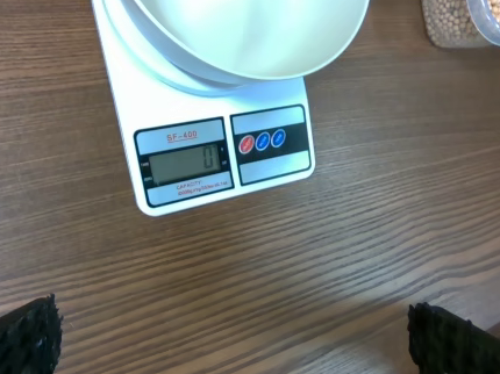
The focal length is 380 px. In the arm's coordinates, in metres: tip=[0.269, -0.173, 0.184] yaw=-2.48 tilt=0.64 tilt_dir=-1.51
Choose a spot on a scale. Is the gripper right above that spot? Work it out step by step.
Scale: pixel (218, 136)
Spot straight below the gripper: (138, 246)
Offset right in the image: about 0.054 m
Offset up in the image: about 0.082 m
Image right, in the arm's axes = (cos(yaw), sin(yaw)) = (cos(-2.48), sin(-2.48)) = (-0.789, -0.614)
Image up, in the arm's axes = (-sin(yaw), cos(yaw)) = (0.614, -0.789)
Move = offset right * image right + offset up * image up = 0.054 * (-0.789, -0.614) + 0.082 * (0.614, -0.789) = (0.008, -0.098) m
Goal = tip + move = (0.269, -0.173) + (0.008, -0.098) = (0.277, -0.271) m
Distance to move = sqrt(0.008^2 + (-0.098)^2) = 0.098 m
Lined up (within 0.02 m)? 0.098 >= 0.02, so no
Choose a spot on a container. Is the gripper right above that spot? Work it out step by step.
Container: pixel (469, 19)
Spot straight below the gripper: (138, 246)
Offset right in the image: about 0.289 m
Offset up in the image: about 0.208 m
Image right, in the arm's axes = (cos(yaw), sin(yaw)) = (cos(-2.48), sin(-2.48)) = (-0.789, -0.614)
Image up, in the arm's axes = (-sin(yaw), cos(yaw)) = (0.614, -0.789)
Move = offset right * image right + offset up * image up = 0.289 * (-0.789, -0.614) + 0.208 * (0.614, -0.789) = (-0.100, -0.342) m
Goal = tip + move = (0.269, -0.173) + (-0.100, -0.342) = (0.169, -0.515) m
Distance to move = sqrt((-0.100)^2 + (-0.342)^2) = 0.356 m
Lined up (within 0.02 m)? 0.356 >= 0.02, so no
